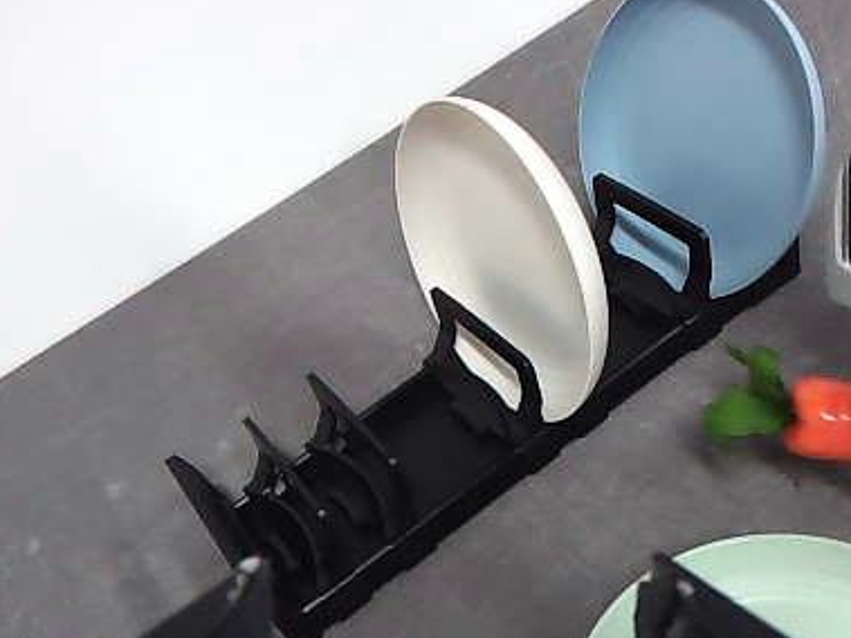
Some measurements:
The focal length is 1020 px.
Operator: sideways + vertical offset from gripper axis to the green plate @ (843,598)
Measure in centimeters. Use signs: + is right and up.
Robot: [19.1, -20.6]
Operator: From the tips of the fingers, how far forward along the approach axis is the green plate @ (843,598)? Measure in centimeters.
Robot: 32.5
